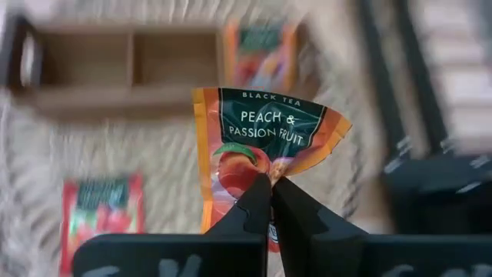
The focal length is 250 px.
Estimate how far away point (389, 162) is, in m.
0.26
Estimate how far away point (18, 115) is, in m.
0.23
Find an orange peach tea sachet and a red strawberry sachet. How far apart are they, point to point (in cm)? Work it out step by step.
Orange peach tea sachet: at (269, 133), depth ≈ 10.8 cm
Red strawberry sachet: at (103, 201), depth ≈ 21.8 cm
Difference across the image ≈ 14.7 cm
Depth difference = 21.8 − 10.8 = 11.0 cm
Straight-line distance = √(difference across the image² + depth difference²) = √(14.7² + 11.0²) = 18.4 cm
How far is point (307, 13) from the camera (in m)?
0.32
